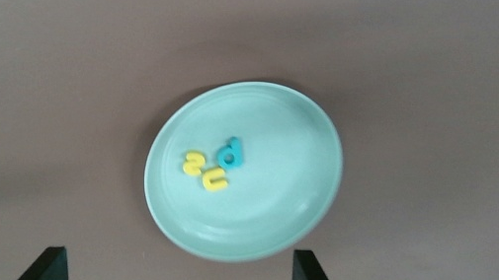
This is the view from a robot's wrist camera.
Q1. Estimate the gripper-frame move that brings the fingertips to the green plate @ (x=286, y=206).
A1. Right 3.8 in, down 2.6 in, forward 9.7 in

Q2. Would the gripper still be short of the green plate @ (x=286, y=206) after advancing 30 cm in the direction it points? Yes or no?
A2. No

